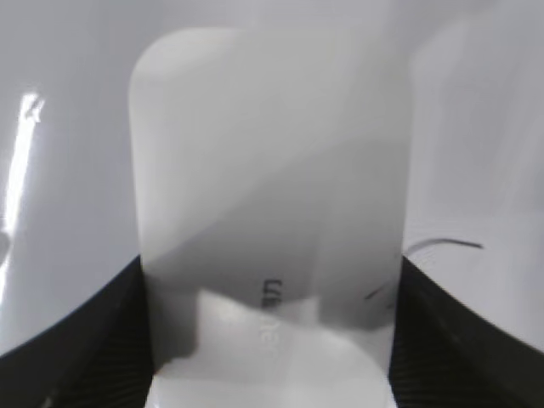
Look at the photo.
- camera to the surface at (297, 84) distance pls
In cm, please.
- 8.7 centimetres.
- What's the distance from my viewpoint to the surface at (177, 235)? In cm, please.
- 9.8 centimetres.
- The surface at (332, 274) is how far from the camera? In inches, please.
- 3.9 inches.
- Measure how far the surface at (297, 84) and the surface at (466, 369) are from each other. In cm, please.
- 6.0 centimetres.
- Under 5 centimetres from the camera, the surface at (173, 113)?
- No.
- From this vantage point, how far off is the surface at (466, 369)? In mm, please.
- 66 millimetres.
